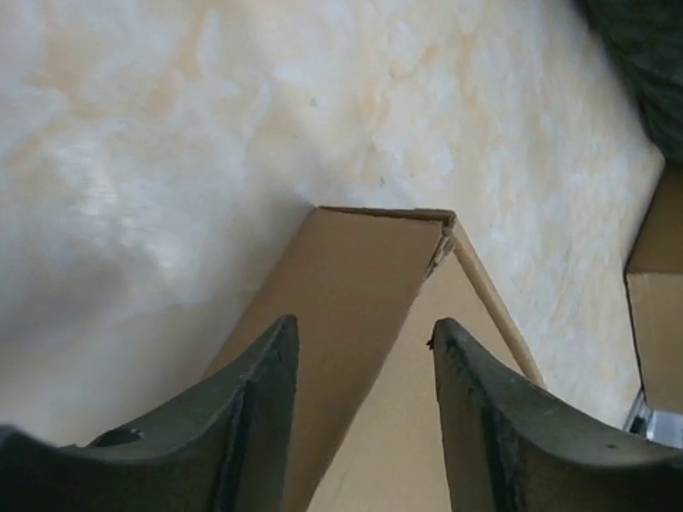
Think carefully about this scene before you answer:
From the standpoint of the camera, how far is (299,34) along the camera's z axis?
0.638 ft

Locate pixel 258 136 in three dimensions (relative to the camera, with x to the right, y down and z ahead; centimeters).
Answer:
(-2.8, -4.0, 18.7)

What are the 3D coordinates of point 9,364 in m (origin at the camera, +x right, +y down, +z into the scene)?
(-0.083, 0.027, 0.140)

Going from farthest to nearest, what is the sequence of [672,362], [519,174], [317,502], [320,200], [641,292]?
[672,362], [641,292], [519,174], [320,200], [317,502]

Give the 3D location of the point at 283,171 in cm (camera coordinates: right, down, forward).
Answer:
(-2.0, -3.0, 19.7)

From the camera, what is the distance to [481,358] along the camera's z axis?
0.113 m

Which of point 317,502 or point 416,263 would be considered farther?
point 416,263

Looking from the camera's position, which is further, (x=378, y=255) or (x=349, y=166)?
(x=349, y=166)

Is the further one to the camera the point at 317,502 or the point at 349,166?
the point at 349,166

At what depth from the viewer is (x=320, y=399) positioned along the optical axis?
15.5cm

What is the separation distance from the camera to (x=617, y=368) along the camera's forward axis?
1.841ft

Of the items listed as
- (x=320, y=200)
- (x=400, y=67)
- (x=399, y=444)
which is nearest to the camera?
(x=399, y=444)

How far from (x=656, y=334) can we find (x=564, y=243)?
261mm

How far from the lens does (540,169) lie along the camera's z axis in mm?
355

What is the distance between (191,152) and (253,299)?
55 millimetres

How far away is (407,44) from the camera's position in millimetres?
239

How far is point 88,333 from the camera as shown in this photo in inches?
6.06

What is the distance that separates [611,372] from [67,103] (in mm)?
552

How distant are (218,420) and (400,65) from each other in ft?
0.635

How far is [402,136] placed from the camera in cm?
24.4

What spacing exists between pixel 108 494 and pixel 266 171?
0.502ft

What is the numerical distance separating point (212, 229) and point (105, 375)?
5.3 centimetres

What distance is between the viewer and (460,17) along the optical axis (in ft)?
0.873
